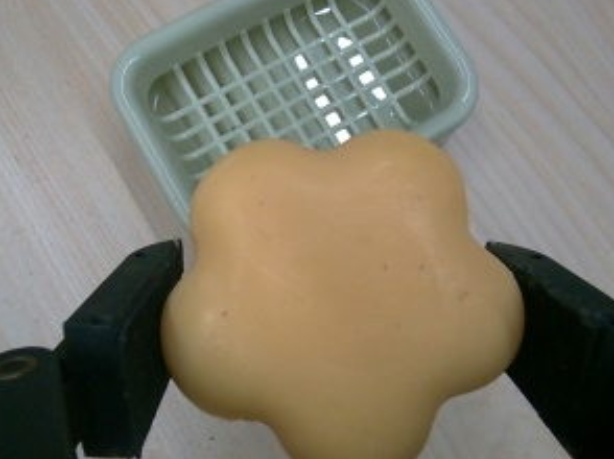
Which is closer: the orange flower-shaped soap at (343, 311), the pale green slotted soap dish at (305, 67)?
orange flower-shaped soap
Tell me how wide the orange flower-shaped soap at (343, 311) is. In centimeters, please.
5.8
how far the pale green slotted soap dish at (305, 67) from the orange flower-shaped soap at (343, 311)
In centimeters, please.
14.1
